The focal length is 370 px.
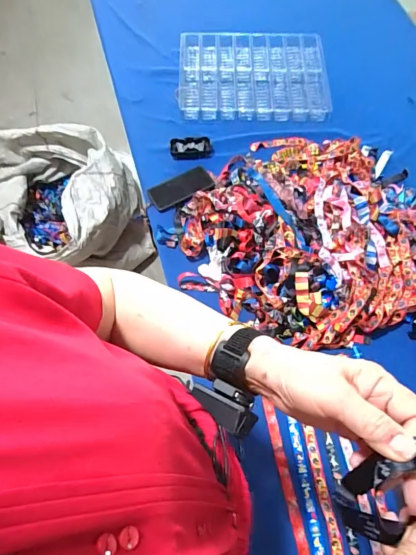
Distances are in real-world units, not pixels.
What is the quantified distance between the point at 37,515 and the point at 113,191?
1.387 m

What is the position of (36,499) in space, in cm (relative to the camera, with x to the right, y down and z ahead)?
(-8.2, 10.7, 16.0)

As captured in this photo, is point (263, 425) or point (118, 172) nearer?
point (263, 425)

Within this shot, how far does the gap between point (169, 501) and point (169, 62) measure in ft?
4.412

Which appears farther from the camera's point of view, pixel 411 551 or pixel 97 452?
pixel 411 551

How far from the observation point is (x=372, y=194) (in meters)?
0.915

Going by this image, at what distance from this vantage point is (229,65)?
1.218 m

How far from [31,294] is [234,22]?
146.4 cm

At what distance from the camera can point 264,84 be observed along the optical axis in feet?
4.040

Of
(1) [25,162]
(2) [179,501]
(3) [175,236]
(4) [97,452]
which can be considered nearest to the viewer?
(4) [97,452]

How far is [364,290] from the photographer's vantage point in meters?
0.774

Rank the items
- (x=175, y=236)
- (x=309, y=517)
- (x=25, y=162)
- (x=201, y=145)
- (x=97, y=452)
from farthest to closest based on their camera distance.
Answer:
(x=25, y=162), (x=201, y=145), (x=175, y=236), (x=309, y=517), (x=97, y=452)

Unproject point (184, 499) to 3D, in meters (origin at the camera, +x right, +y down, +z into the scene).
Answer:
(-0.016, 0.152, 0.224)

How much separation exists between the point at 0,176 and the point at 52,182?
0.201 meters

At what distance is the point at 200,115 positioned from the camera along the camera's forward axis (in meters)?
1.151

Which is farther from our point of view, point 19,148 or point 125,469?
point 19,148

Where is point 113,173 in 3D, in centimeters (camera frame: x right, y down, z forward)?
(-34.7, -35.8, 148.4)

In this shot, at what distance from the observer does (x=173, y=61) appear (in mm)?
1308

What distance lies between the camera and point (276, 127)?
3.745 feet

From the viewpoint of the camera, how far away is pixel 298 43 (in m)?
1.321

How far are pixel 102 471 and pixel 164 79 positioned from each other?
1239 mm

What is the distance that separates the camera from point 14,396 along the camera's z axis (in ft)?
0.588

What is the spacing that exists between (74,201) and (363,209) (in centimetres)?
96.6
